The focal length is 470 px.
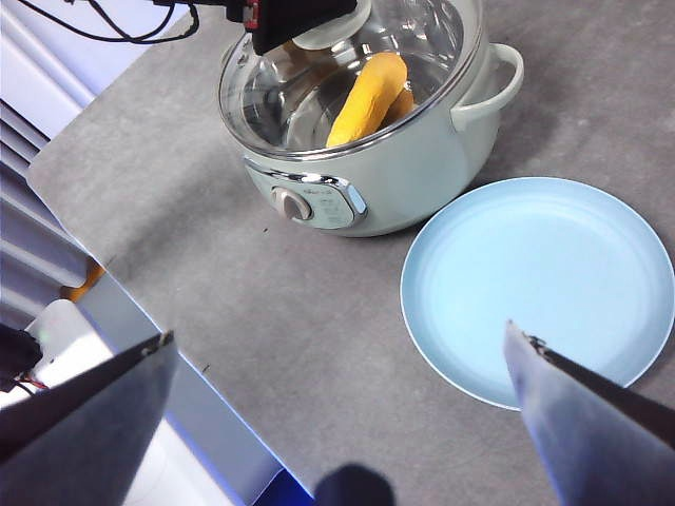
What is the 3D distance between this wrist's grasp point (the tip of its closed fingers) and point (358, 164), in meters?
0.25

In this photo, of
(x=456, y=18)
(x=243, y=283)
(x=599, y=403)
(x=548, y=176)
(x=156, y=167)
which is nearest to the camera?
(x=599, y=403)

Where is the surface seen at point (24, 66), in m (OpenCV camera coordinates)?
(-0.839, -0.483, 1.241)

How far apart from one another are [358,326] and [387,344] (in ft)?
0.11

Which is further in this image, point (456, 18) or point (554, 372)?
point (456, 18)

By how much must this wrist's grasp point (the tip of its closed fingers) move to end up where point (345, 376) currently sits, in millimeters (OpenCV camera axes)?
(-1, 82, 275)

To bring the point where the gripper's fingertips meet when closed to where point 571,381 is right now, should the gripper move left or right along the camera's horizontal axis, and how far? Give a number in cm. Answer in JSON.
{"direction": "right", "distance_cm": 4.9}

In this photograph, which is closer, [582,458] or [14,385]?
[582,458]

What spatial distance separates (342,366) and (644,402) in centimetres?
33.4

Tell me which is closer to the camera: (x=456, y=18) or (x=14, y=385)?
(x=456, y=18)

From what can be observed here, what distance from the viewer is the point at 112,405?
0.10m

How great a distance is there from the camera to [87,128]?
0.75 meters

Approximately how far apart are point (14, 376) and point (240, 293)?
0.943ft

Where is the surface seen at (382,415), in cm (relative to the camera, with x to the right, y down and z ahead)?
(2.9, 13.2, 38.2)

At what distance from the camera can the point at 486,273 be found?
1.338 feet

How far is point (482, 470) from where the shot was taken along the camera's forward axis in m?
0.34

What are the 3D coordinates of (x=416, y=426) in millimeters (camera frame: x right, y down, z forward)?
(54, 136, 370)

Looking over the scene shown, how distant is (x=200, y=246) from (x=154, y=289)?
69mm

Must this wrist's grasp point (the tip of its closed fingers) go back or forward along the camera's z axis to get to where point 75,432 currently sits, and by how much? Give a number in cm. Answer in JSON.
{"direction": "back", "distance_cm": 4.8}

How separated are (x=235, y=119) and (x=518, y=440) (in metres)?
0.35

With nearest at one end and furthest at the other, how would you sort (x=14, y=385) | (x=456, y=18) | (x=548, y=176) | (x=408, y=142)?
(x=408, y=142) < (x=456, y=18) < (x=548, y=176) < (x=14, y=385)

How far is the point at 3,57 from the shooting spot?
120.1cm

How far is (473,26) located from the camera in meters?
0.37

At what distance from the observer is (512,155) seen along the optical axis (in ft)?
1.53

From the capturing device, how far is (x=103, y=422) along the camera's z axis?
9.5 cm

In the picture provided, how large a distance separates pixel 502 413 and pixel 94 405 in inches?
12.70

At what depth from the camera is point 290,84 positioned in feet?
1.63
